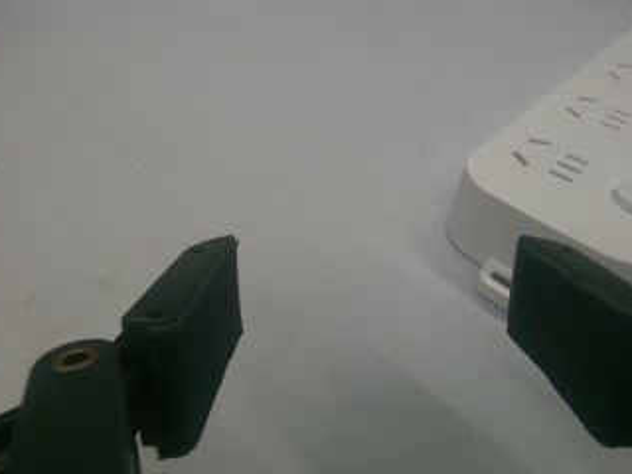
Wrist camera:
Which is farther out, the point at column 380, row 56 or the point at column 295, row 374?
point at column 380, row 56

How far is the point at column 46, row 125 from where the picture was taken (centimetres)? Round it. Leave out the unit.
22

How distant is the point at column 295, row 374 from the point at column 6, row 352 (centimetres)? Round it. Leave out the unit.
9

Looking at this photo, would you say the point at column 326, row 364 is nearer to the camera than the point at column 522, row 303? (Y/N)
N

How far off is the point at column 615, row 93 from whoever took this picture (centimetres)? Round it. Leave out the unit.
17

